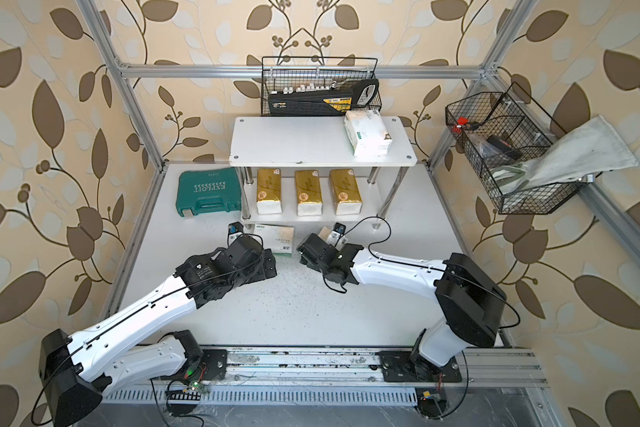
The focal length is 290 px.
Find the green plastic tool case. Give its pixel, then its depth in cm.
(210, 190), 107.0 cm
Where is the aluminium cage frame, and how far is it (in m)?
(131, 76), 0.966 m
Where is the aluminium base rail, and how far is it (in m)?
(253, 376), 0.740 m
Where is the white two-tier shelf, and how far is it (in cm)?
(291, 144), 79.6 cm
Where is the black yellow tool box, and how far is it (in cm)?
(331, 98), 82.6 cm
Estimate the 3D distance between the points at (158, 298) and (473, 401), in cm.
79.4
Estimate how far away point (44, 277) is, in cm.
67.7
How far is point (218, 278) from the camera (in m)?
0.513
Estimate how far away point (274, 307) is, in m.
0.857
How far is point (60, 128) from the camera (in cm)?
72.8
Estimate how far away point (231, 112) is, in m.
1.063
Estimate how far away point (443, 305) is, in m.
0.452
